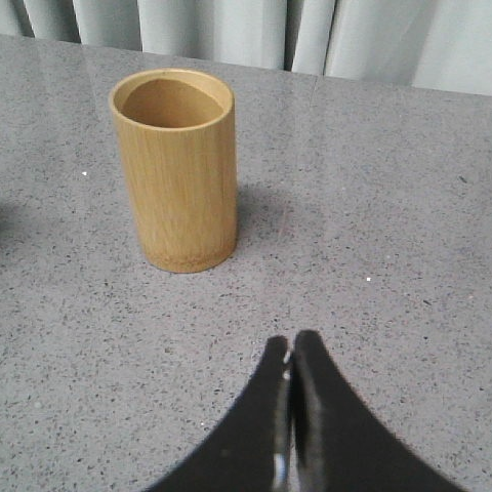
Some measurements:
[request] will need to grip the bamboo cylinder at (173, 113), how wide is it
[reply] The bamboo cylinder at (173, 113) measures 7.3 cm across.
